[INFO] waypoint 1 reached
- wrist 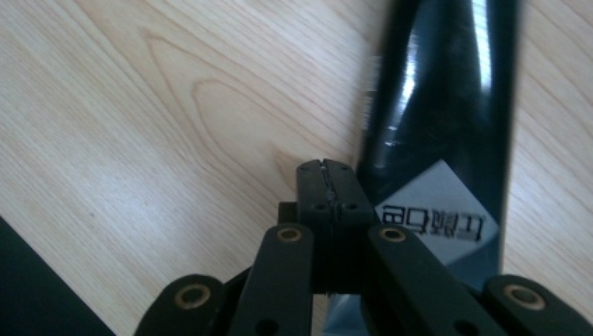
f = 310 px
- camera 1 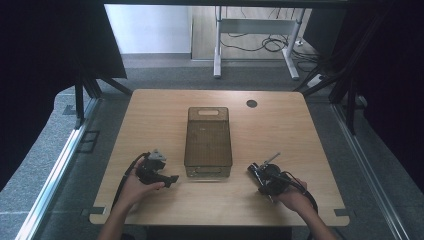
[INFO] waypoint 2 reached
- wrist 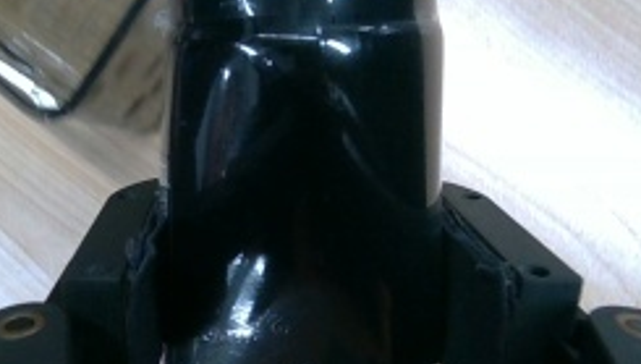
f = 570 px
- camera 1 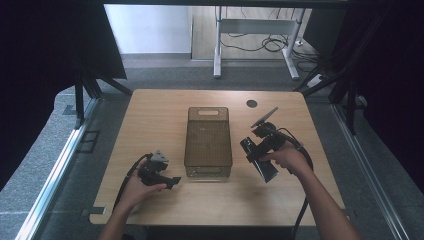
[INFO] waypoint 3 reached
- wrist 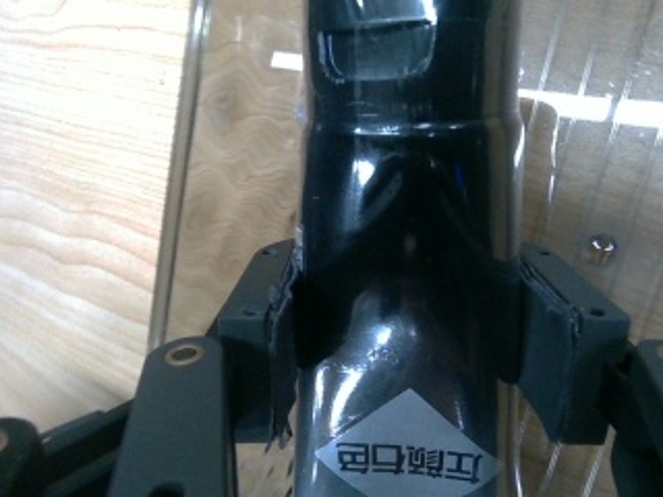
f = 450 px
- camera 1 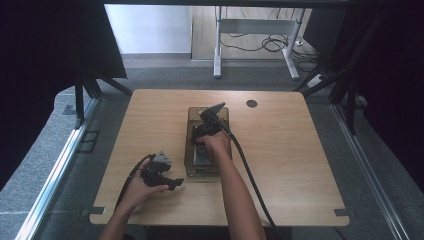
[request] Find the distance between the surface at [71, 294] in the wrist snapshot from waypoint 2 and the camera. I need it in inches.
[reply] Maybe 2.6 inches.
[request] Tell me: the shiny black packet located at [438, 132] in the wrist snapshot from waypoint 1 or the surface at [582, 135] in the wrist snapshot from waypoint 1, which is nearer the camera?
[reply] The closer one is the shiny black packet located at [438, 132] in the wrist snapshot from waypoint 1.
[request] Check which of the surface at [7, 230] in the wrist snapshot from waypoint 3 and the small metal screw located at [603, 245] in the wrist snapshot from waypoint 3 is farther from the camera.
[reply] The farther one is the surface at [7, 230] in the wrist snapshot from waypoint 3.
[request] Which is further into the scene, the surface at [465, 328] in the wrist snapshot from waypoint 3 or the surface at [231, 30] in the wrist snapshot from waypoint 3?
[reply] The surface at [231, 30] in the wrist snapshot from waypoint 3 lies farther out.
